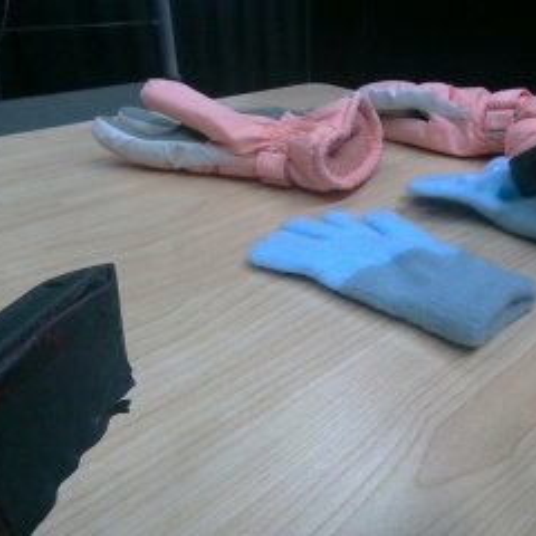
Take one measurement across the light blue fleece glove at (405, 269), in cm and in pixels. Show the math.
Physical span ≈ 13.1 cm
Opposite edges: (284, 223), (520, 314)
Span in pixels = √((520 − 284)² + (314 − 223)²) = 253 px
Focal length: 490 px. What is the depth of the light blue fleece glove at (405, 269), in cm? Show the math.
Depth = focal length × physical span / span in pixels = 490 × 13.1 / 253 = 25.4 cm
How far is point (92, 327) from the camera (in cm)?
8.1
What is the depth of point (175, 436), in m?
0.159
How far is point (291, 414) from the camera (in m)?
0.168
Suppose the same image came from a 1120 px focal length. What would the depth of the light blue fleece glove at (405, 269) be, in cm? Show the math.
Depth = focal length × physical span / span in pixels = 1120 × 13.1 / 253 = 58.0 cm
